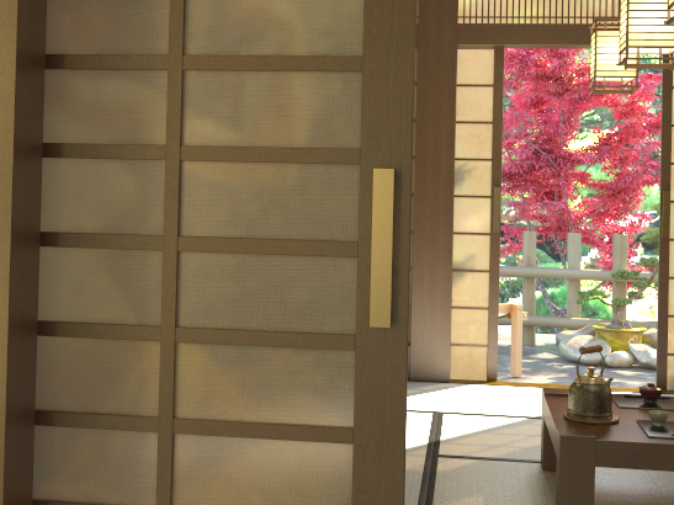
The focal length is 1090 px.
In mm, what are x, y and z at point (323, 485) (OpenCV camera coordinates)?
(-27, 451, 2162)

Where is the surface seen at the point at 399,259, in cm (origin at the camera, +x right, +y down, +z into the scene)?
(12, 1, 211)

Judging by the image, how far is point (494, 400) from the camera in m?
6.67

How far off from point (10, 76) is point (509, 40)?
5.49m

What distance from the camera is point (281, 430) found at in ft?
7.09

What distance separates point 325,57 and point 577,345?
7287 mm

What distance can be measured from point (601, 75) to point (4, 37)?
4.17 metres

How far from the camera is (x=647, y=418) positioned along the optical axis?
4573 mm

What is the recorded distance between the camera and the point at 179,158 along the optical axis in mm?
2155

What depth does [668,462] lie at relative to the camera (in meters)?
4.12

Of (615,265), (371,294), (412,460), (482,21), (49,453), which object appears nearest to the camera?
(371,294)

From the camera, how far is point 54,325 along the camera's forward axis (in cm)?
221

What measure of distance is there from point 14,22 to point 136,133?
324 millimetres

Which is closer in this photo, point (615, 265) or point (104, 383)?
point (104, 383)

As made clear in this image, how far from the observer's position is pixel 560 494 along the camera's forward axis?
4.17 metres

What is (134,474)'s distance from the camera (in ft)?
7.24

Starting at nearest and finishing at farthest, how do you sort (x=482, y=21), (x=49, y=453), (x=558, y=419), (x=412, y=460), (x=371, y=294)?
(x=371, y=294), (x=49, y=453), (x=558, y=419), (x=412, y=460), (x=482, y=21)

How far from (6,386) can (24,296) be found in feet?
0.57

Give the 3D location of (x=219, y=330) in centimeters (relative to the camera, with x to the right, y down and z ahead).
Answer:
(-23, 15, 216)

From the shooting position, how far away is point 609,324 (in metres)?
9.22

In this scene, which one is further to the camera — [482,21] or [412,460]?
[482,21]

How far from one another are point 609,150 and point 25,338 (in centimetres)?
913
